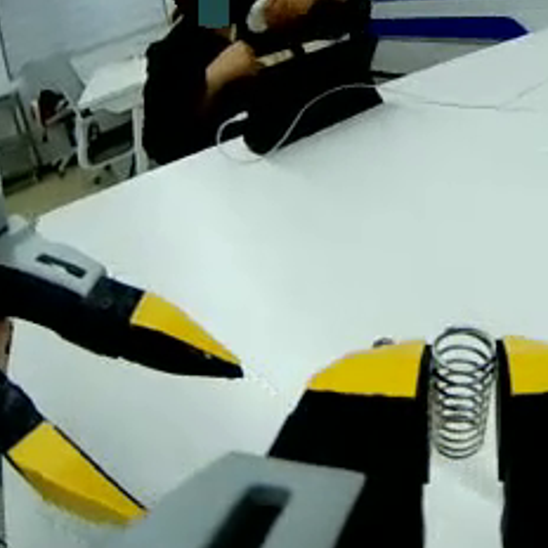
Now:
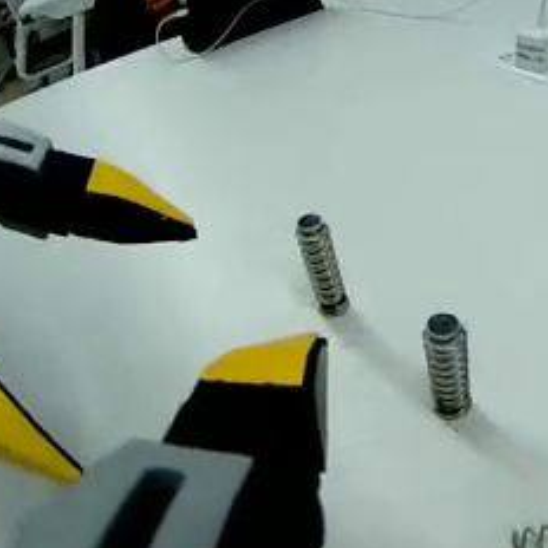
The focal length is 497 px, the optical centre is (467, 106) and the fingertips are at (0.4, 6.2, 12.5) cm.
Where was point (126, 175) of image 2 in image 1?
[173, 308]
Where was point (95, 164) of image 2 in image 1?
[143, 295]
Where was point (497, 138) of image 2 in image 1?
out of view
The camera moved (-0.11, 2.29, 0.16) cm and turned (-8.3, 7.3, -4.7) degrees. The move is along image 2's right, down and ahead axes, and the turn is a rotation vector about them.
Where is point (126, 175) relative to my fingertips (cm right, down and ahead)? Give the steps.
In image 1: (173, 308)
Lens distortion: too large to triangulate
Estimated depth ≈ 15.9 cm
Right of the camera ≈ -13.2 cm
Down from the camera ≈ 2.7 cm
From the fingertips = (right, down, depth) − fingertips = (-13.2, 2.7, 15.9) − (0.4, 6.2, 12.5) = (-13.6, -3.5, 3.4) cm
Between the fingers? no
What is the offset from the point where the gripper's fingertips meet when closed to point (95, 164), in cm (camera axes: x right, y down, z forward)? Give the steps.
In image 1: (143, 295)
Lens distortion: too large to triangulate
Estimated depth ≈ 15.2 cm
Right of the camera ≈ -14.4 cm
Down from the camera ≈ 2.2 cm
From the fingertips = (right, down, depth) − fingertips = (-14.4, 2.2, 15.2) − (0.4, 6.2, 12.5) = (-14.8, -4.0, 2.7) cm
Between the fingers? no
